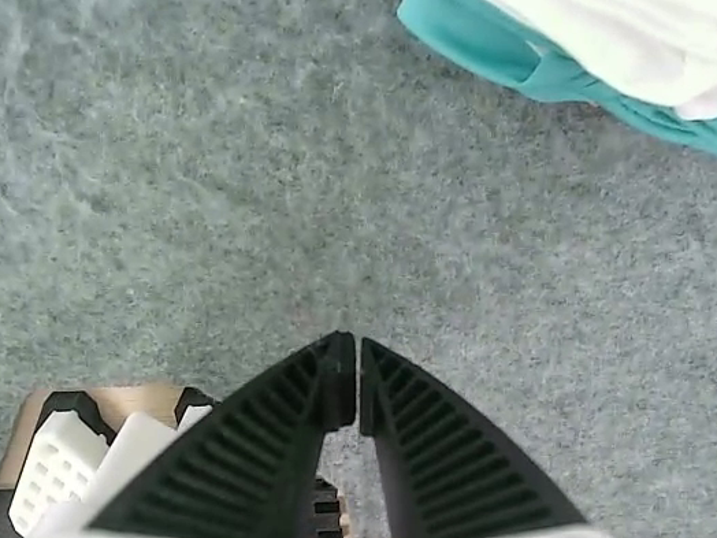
Q1. Depth reading at the spot at pixel 286,190?
A1. Approximately 0.216 meters.

Q2. What distance separates the spot at pixel 623,367 from the camera?
A2. Depth: 0.241 meters.

Q3. how far between the spot at pixel 89,322 and the spot at pixel 286,190
A3. ~0.095 meters

Q4. Is the spot at pixel 33,468 farther from the camera than the spot at pixel 567,258, or is it the other way around?
A4. The spot at pixel 33,468, it's more distant.

Q5. Check whether the distance from the camera to the spot at pixel 89,322 exceeds 0.2 meters.
A5. Yes

Q6. What distance is the spot at pixel 513,10 from the camera at?
A6. 0.142 meters from the camera.

Q7. So how far away from us is the spot at pixel 348,360 in this picture?
A7. Roughly 0.125 meters from the viewpoint.

